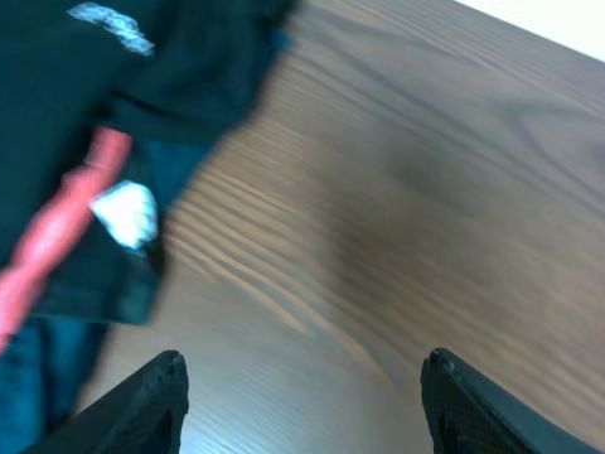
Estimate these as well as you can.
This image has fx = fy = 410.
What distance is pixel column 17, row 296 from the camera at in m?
0.245 m
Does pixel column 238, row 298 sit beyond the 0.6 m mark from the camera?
No
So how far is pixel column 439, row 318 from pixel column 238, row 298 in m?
0.148 m
